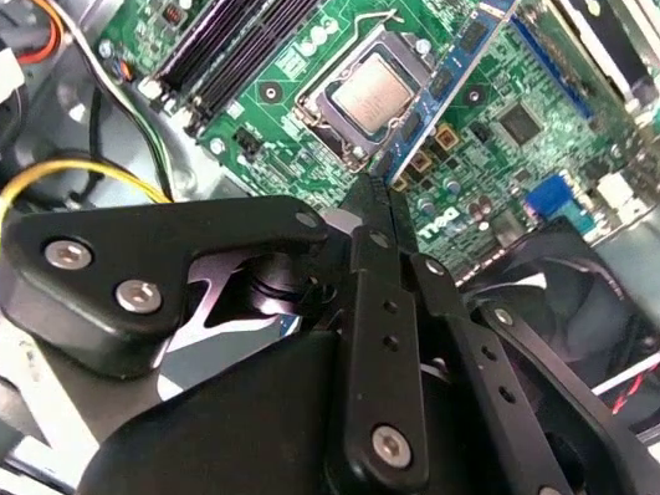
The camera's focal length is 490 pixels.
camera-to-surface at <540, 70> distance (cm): 24.6
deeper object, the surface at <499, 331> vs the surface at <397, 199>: surface at <397, 199>
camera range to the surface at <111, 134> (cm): 28.4
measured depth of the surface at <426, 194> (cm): 28.4
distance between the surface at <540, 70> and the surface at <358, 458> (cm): 24.1
